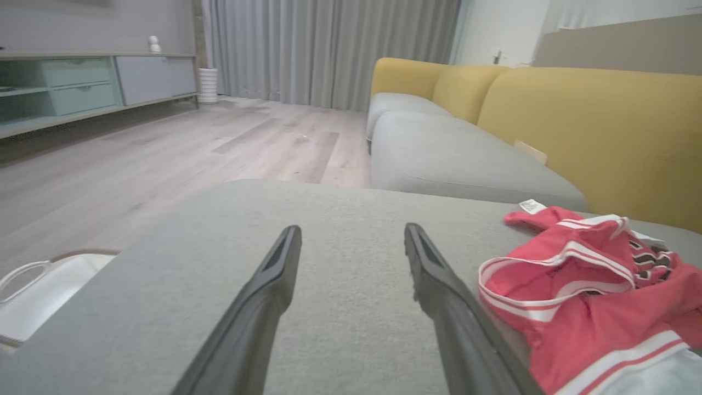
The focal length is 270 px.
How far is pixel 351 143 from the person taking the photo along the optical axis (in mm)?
2208

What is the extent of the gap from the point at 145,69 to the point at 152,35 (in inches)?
33.30

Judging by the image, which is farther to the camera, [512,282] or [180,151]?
[180,151]

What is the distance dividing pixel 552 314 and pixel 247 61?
4.197 metres

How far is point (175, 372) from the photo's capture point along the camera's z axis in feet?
0.624

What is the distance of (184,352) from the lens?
20.3 centimetres

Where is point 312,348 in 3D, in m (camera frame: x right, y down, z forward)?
(-0.031, 0.113, 0.214)

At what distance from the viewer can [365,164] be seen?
1.783m

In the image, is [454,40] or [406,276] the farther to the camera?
[454,40]

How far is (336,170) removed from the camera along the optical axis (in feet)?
5.324

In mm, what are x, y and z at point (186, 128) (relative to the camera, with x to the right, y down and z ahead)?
(-1289, -629, 2057)

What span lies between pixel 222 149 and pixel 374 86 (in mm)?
1782

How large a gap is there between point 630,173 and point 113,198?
1757mm

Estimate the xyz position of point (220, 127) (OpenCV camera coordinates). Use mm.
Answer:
(-1087, -681, 2198)

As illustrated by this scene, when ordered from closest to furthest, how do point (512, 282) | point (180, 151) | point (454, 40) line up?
point (512, 282)
point (180, 151)
point (454, 40)

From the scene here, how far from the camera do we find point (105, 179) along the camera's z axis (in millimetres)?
1205

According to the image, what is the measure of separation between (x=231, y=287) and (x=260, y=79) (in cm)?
399.8

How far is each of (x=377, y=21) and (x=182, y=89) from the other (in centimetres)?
238.4

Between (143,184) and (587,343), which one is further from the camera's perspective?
(143,184)

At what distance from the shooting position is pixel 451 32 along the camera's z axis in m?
3.279

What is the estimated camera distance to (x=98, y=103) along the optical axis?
1624 mm

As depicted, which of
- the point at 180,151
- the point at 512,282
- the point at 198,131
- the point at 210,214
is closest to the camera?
the point at 512,282

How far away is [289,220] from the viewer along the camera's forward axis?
372 millimetres
